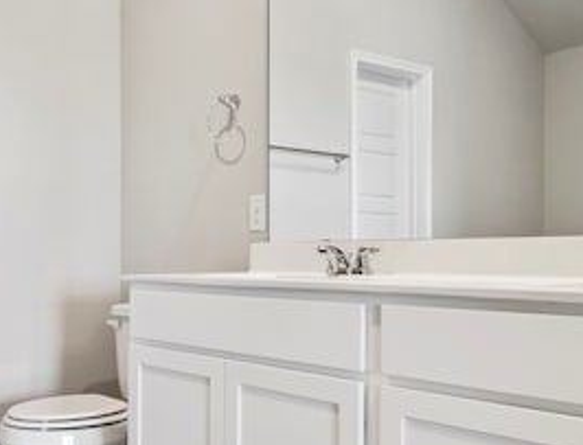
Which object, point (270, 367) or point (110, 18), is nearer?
point (270, 367)

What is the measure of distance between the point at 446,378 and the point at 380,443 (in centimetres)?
19

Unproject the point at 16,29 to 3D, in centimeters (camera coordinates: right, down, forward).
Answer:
(-99, -69, 280)

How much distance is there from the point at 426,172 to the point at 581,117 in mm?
386

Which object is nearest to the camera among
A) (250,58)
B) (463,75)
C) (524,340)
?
(524,340)

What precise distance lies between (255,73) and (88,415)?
118 cm

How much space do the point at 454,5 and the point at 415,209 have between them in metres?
0.50

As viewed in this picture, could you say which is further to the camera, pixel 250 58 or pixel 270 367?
pixel 250 58

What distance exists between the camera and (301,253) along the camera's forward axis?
7.67 feet

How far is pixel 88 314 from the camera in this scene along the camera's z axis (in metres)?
2.96

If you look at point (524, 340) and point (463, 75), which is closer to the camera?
point (524, 340)

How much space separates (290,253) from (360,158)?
1.20 ft

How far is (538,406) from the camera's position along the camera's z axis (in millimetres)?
1281

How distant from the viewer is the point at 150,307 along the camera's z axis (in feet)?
6.83

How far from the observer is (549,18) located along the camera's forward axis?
1856 millimetres

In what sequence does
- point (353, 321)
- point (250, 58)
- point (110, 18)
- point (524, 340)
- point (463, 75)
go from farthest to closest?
point (110, 18), point (250, 58), point (463, 75), point (353, 321), point (524, 340)

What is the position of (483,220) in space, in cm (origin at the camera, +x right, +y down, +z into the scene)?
(43, 0, 191)

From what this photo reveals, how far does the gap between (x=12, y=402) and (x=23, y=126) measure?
1.00 metres

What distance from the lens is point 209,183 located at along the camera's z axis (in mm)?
2699

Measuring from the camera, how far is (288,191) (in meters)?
2.40

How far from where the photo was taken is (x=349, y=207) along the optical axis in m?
2.20

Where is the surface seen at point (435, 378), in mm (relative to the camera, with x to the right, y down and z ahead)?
(243, 271, 1416)

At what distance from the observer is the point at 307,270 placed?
7.59 feet
